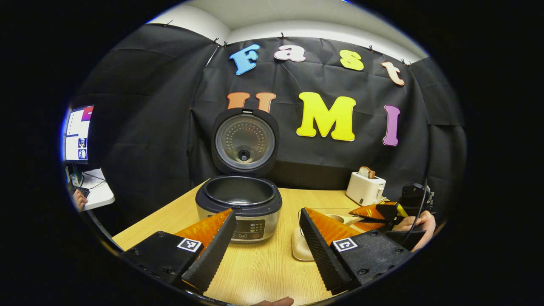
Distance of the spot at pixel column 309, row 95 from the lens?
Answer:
Estimated at 67.5 cm.
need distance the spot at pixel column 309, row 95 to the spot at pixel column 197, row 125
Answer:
About 72.7 cm, straight-line.
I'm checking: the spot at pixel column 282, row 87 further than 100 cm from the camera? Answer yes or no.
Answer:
No
